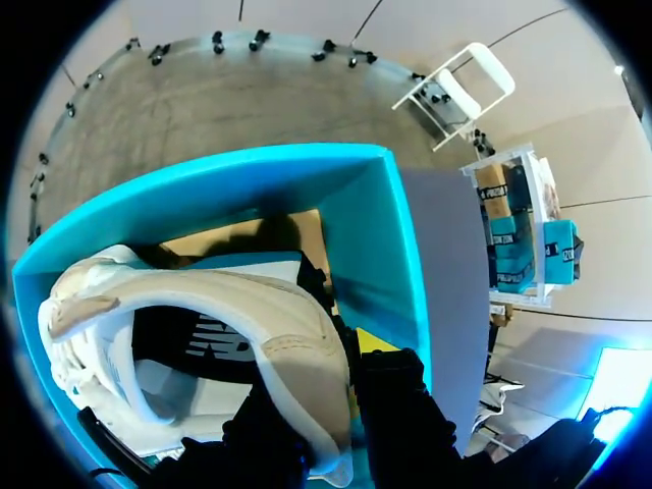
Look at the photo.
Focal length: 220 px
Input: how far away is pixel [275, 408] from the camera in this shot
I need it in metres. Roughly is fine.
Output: 0.05 m.
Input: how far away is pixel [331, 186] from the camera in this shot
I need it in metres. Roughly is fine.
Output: 0.15 m.
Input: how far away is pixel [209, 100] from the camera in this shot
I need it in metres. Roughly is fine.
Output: 0.82 m.
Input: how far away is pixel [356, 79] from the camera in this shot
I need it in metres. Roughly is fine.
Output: 1.16 m.
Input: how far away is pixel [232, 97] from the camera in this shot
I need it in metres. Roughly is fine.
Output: 0.87 m.
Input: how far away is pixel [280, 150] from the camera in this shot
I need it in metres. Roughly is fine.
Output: 0.09 m.
